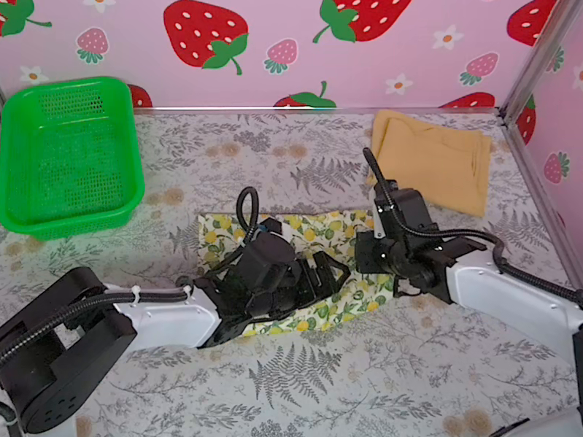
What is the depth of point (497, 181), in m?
1.12
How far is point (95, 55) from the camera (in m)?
1.16
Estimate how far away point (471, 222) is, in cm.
105.6
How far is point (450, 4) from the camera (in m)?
1.07
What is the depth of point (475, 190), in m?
1.08
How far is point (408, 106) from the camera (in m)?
1.27
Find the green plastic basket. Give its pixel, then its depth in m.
(69, 164), 1.138 m
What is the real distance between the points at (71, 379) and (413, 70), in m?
1.01
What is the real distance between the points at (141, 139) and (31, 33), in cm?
31.9
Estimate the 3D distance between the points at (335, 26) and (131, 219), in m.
0.57
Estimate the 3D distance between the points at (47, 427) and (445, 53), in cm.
104.2
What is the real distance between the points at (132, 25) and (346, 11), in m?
0.44
